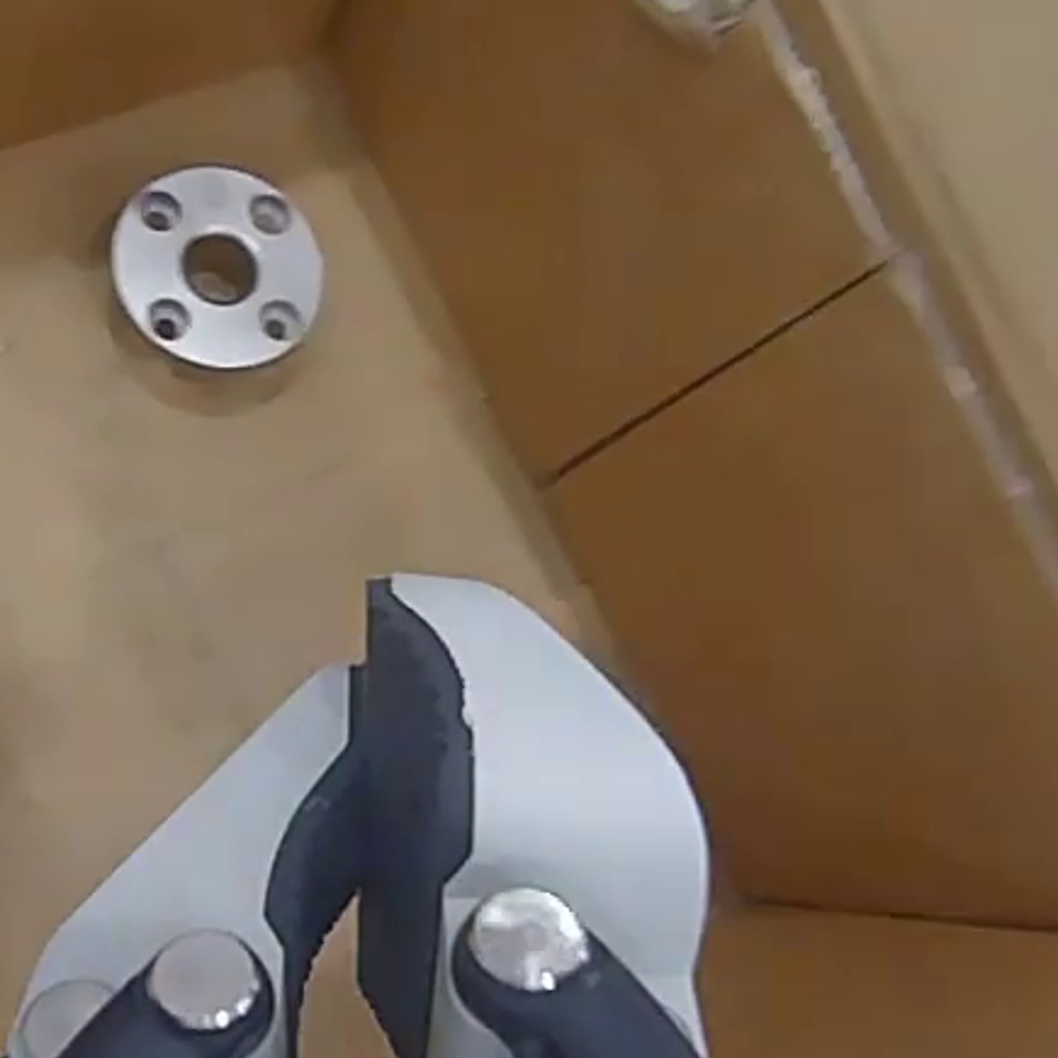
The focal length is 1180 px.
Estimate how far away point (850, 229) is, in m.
0.207
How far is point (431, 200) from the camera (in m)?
0.324
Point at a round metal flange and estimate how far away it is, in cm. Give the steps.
Position in the image: (212, 259)
Edges: (113, 268), (322, 268)
Size in the image = 322 - 113 = 209 px
Real size: about 5.6 cm
Distance = focal length * real size / size in the image = 1180 * 5.6 / 209 = 31.6 cm
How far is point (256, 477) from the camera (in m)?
0.332
